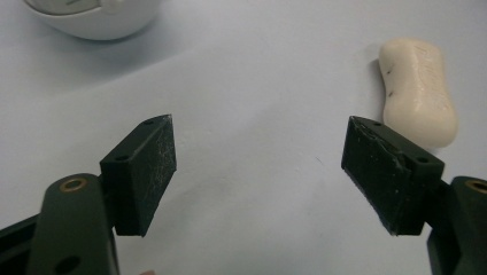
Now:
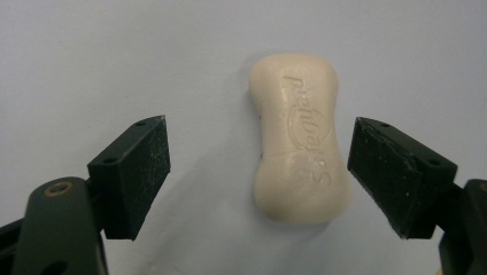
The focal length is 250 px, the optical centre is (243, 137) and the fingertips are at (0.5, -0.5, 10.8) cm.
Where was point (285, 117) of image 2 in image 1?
[416, 68]
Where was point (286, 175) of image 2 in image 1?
[418, 101]
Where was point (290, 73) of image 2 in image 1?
[418, 45]
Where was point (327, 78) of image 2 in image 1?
[440, 54]
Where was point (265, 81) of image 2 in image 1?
[400, 47]
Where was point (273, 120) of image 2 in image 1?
[407, 69]
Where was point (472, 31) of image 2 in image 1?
out of view
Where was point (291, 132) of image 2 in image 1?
[421, 77]
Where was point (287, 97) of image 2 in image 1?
[417, 57]
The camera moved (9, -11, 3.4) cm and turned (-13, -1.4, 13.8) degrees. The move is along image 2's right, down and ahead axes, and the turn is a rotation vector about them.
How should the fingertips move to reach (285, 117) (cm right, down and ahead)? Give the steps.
Match in image 1: (416, 68)
Lens distortion: small
With the camera's turn undone = (416, 68) rotated by (13, 1.4, -13.8) degrees = (415, -48)
Parallax in y = -48 - 117 = -165 px
Pixels from centre = -48 - 137 = -185 px
Depth = (focal length * move down - pixels from centre * move ahead) / parallax = (250 * (-11) - (-185) * 3.4) / (-165) = (-2750 - (-629)) / (-165) = -2121 / (-165) = 12.9 cm
Right of the camera = (x - centre x) * depth / focal length = (285 - 243) * 12.9 / 250 = 2.2 cm
Down from the camera = (y - centre y) * depth / focal length = (117 - 137) * 12.9 / 250 = -1.0 cm
From the fingertips = (right, down, depth) - fingertips = (2.2, -1.0, 12.9) - (0.5, -0.5, 10.8) = (1.7, -0.5, 2.1) cm
Between the fingers? no
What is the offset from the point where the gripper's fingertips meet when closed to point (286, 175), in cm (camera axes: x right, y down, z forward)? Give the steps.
Match in image 1: (418, 101)
Lens distortion: small
With the camera's turn undone = (418, 101) rotated by (13, 1.4, -13.8) degrees = (420, -8)
Parallax in y = -8 - 175 = -183 px
Pixels from centre = -8 - 137 = -145 px
Depth = (focal length * move down - pixels from centre * move ahead) / parallax = (250 * (-11) - (-145) * 3.4) / (-183) = (-2750 - (-493)) / (-183) = -2257 / (-183) = 12.3 cm
Right of the camera = (x - centre x) * depth / focal length = (286 - 243) * 12.3 / 250 = 2.1 cm
Down from the camera = (y - centre y) * depth / focal length = (175 - 137) * 12.3 / 250 = 1.9 cm
From the fingertips = (right, down, depth) - fingertips = (2.1, 1.9, 12.3) - (0.5, -0.5, 10.8) = (1.6, 2.4, 1.5) cm
Between the fingers? no
